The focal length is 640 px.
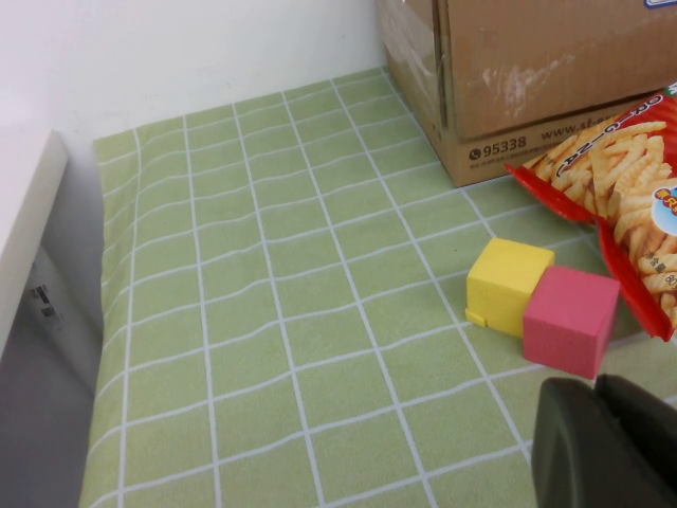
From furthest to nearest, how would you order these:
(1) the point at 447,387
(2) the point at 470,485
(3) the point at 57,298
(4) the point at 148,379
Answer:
(3) the point at 57,298 > (4) the point at 148,379 > (1) the point at 447,387 > (2) the point at 470,485

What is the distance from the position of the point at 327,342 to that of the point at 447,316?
0.235 ft

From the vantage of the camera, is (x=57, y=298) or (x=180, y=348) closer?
(x=180, y=348)

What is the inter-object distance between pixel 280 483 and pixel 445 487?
0.259 feet

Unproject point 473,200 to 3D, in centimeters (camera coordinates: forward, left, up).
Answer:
(44.8, -9.7, 4.4)

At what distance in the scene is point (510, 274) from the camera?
0.337 m

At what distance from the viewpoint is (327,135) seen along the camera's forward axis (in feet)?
1.807

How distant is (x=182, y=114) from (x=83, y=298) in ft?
0.855

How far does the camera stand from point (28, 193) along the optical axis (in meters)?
0.543

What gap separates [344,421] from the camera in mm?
330

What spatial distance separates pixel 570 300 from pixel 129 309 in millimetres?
278

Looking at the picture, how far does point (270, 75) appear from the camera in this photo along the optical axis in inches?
24.25

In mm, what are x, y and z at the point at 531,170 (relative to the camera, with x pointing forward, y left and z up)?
(418, -128, 61)

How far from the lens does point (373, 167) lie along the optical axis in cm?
50.2

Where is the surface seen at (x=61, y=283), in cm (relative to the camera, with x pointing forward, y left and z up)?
(70.1, 29.8, -2.1)

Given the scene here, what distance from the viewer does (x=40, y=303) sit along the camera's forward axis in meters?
0.693

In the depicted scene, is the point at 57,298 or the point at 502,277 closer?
the point at 502,277

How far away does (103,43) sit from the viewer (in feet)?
1.869

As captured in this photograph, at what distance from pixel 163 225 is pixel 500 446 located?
0.307 metres

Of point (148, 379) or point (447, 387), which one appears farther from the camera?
point (148, 379)

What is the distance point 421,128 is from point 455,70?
13.9cm

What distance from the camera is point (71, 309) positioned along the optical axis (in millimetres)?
719

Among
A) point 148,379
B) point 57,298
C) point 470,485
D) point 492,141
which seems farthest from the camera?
point 57,298
